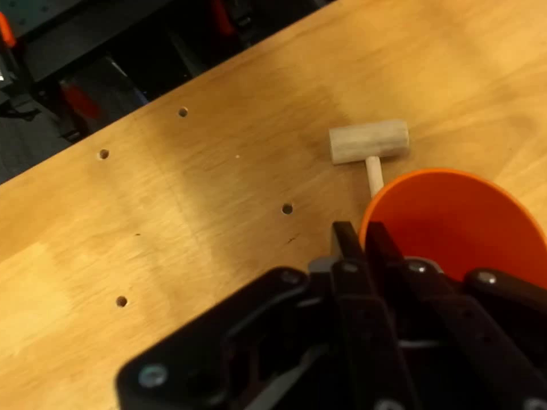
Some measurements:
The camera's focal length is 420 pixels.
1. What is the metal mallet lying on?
The mallet is wooden; it's on a wooden table.
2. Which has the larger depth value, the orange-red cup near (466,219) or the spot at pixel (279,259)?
the spot at pixel (279,259)
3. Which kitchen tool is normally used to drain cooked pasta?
A colander
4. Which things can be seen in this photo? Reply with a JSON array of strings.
["wooden mallet", "orange cup", "black gripper", "wooden table with holes"]
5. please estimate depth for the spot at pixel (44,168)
38.7 cm
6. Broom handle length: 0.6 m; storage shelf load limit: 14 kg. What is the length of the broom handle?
0.6 m
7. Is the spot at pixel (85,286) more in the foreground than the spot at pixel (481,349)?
no
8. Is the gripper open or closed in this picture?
The gripper's fingers look closed or nearly closed.
